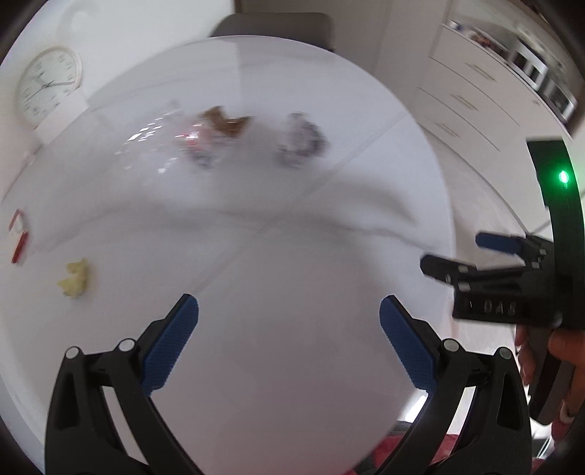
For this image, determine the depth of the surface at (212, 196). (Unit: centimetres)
About 24.0 cm
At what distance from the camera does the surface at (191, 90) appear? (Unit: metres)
About 0.347 m
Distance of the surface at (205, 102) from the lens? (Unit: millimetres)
About 323 mm
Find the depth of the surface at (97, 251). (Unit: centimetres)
About 20.5 cm
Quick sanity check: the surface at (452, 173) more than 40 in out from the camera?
Yes
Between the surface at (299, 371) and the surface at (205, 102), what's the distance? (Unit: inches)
About 16.4 in
